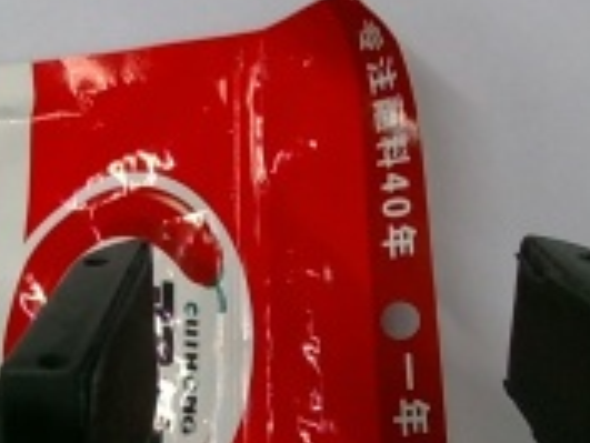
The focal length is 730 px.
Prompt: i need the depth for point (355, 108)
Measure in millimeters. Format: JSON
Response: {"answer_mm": 166}

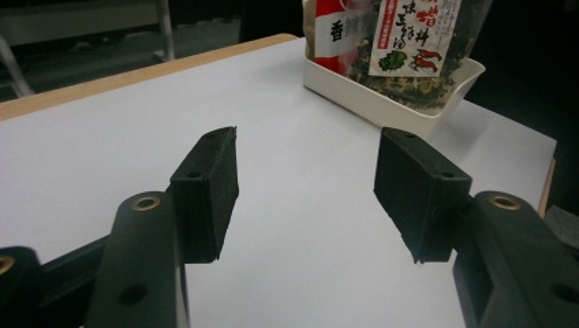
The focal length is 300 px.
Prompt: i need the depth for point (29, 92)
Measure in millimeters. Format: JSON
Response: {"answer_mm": 1391}

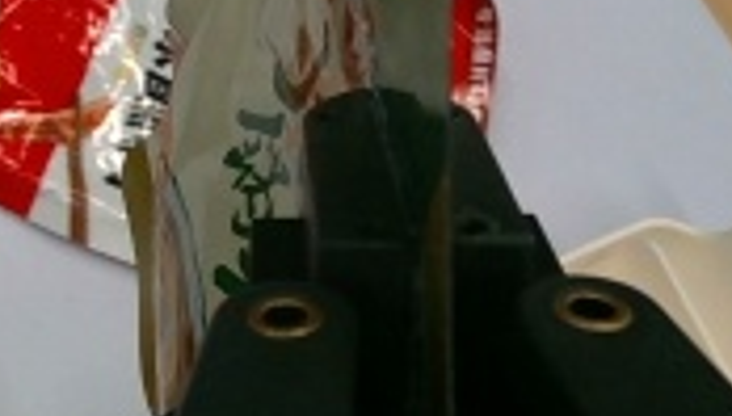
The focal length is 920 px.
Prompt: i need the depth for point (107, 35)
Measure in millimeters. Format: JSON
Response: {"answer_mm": 340}

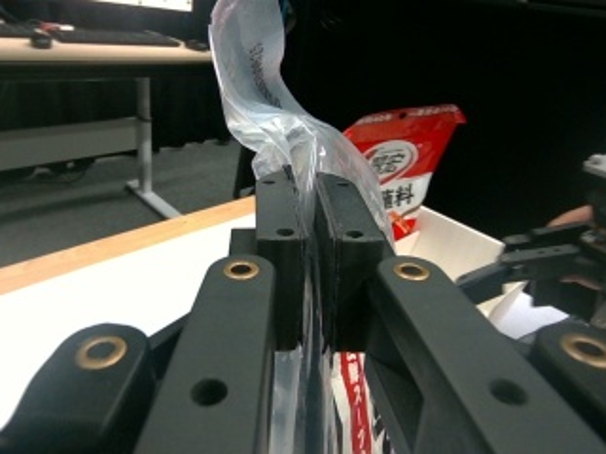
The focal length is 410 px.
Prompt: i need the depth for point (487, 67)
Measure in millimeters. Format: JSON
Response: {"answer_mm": 940}

